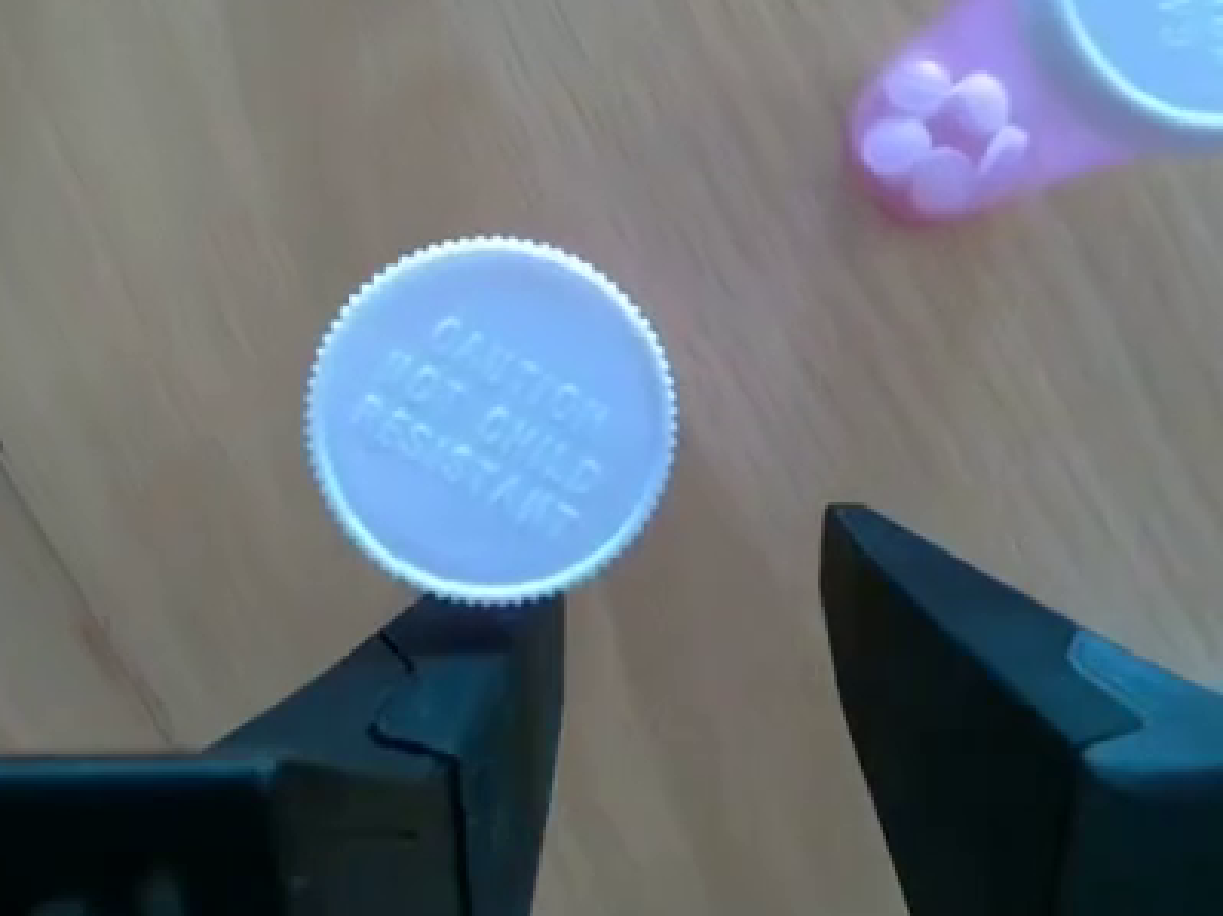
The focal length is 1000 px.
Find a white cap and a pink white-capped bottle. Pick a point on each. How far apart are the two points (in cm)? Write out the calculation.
White cap: pixel (488, 384), depth ≈ 7.0 cm
Pink white-capped bottle: pixel (1178, 7), depth ≈ 7.1 cm
Difference across the image ≈ 5.6 cm
Depth difference = 7.1 − 7.0 = 0.1 cm
Distance = √(difference across the image² + depth difference²) = √(5.6² + 0.1²) = 5.6 cm
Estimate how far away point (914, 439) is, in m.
0.13
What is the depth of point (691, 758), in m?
0.13
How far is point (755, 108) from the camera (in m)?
0.13
